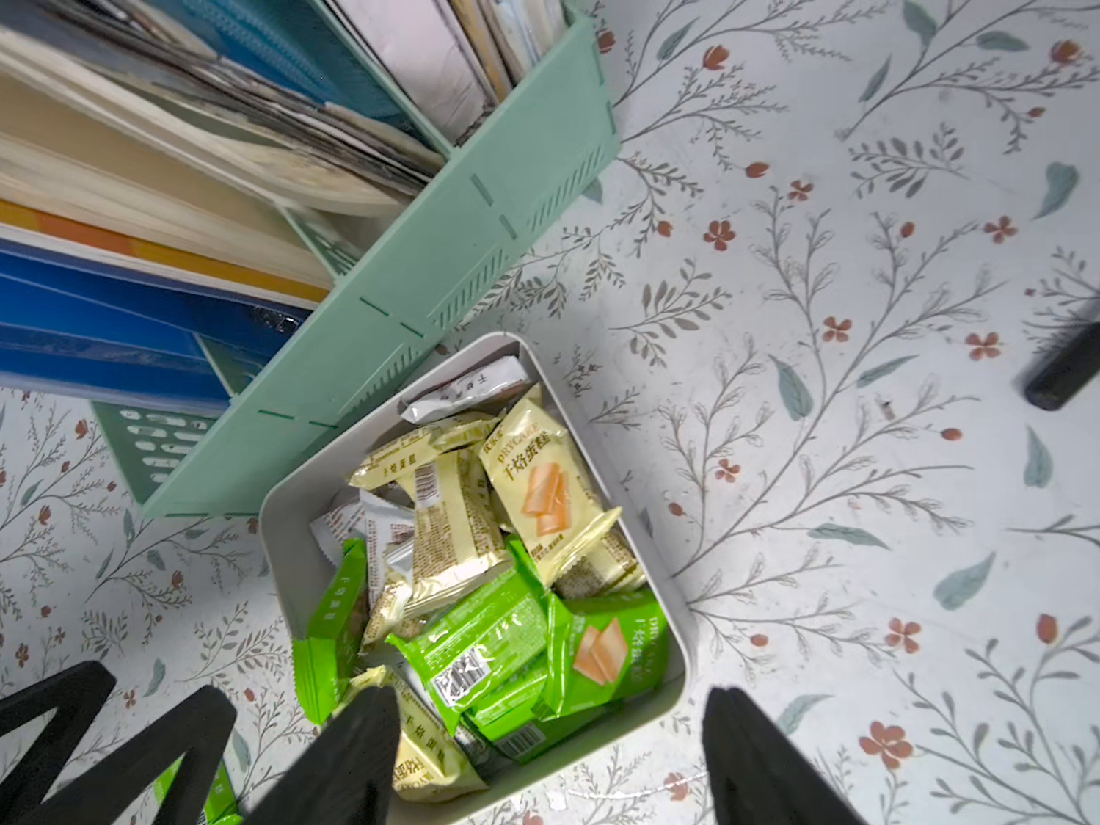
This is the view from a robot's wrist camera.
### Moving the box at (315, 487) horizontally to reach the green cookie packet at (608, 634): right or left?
Right

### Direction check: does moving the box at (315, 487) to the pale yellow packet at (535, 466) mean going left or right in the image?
Right

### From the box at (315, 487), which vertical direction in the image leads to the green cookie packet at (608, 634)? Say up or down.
Down

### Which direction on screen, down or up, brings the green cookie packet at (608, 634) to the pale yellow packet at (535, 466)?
Up

